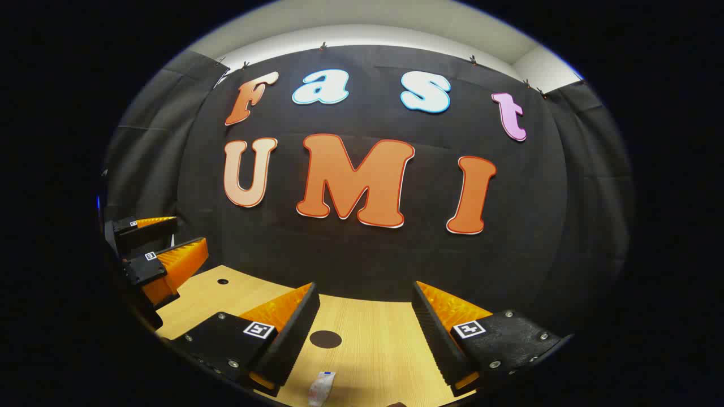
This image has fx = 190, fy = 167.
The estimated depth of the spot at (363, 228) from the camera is 24.2 inches.
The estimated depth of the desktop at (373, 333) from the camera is 17.6 inches.
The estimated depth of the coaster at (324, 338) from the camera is 15.8 inches.
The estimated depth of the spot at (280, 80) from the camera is 23.3 inches.
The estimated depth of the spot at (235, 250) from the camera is 27.2 inches.
